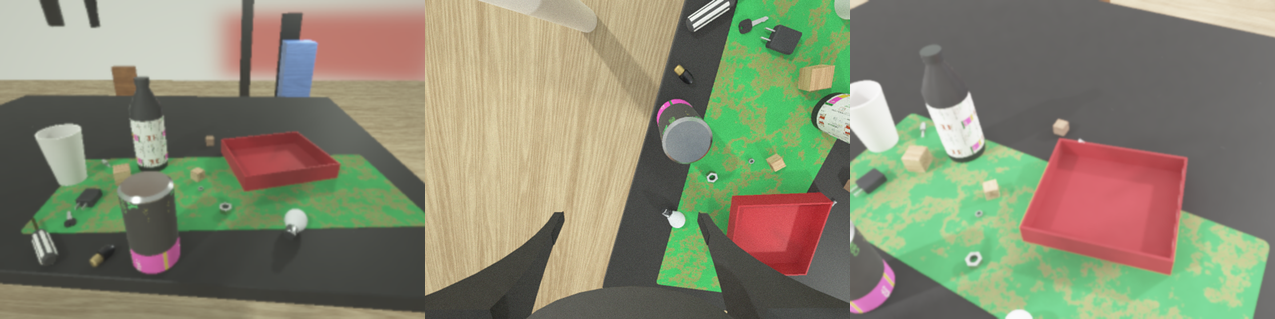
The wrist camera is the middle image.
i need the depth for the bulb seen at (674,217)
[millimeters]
472 mm

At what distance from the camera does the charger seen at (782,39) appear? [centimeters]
34.0 cm

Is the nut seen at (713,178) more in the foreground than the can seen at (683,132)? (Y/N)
N

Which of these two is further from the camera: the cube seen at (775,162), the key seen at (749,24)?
the cube

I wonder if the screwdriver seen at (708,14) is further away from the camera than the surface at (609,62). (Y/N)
N

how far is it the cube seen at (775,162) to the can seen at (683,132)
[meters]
0.234 m

